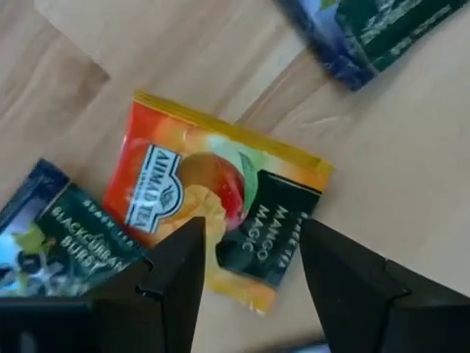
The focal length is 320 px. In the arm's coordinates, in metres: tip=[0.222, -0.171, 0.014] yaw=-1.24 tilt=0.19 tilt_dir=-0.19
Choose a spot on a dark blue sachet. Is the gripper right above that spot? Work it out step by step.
Dark blue sachet: at (38, 244)
Where the gripper would land: (255, 226)
Offset right in the picture ≈ -0.081 m
Offset up in the picture ≈ -0.006 m
Picture right, in the arm's axes = (cos(yaw), sin(yaw)) = (cos(-1.24), sin(-1.24)) = (0.325, -0.946)
Picture up, in the arm's axes = (-sin(yaw), cos(yaw)) = (0.946, 0.325)
Move = offset right × picture right + offset up × picture up = -0.081 × (0.325, -0.946) + (-0.006) × (0.946, 0.325) = (-0.032, 0.075) m
New position = tip + move = (0.222, -0.171) + (-0.032, 0.075) = (0.190, -0.096) m
Distance to move = √((-0.032)² + 0.075²) = 0.082 m
Lined up (within 0.02 m)? 0.082 ≥ 0.02, so no
